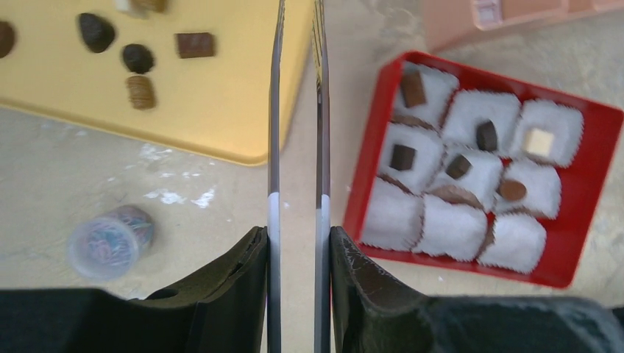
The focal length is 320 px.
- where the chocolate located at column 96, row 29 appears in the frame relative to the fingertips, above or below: above
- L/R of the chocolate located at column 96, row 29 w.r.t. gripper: left
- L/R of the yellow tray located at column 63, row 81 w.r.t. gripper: left
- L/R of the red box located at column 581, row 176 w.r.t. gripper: right
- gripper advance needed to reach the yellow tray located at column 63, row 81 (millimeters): 195
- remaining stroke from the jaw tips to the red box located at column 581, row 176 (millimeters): 156
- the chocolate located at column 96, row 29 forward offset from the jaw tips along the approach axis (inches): 8
